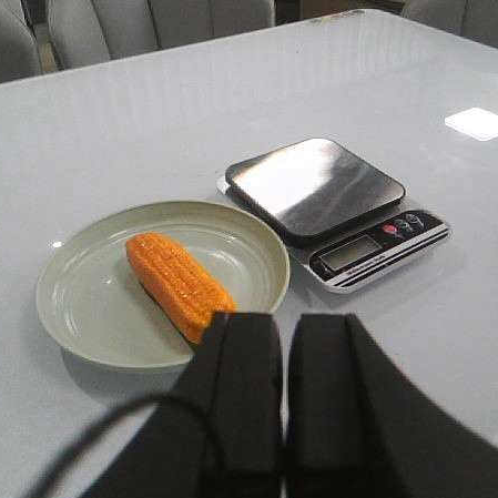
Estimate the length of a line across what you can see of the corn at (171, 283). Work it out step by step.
Real span ≈ 4.2 cm
Opposite edges: (154, 300), (196, 262)
Span in pixels = √((196 − 154)² + (300 − 262)²) = 57 px
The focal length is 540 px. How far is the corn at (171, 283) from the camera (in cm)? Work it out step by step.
Distance = focal length × real span / span in pixels = 540 × 4.2 / 57 = 39.8 cm
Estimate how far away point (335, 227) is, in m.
0.471
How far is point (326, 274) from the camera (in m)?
0.438
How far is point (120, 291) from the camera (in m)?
0.442
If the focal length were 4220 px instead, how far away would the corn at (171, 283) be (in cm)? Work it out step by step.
Distance = focal length × real span / span in pixels = 4220 × 4.2 / 57 = 310.9 cm
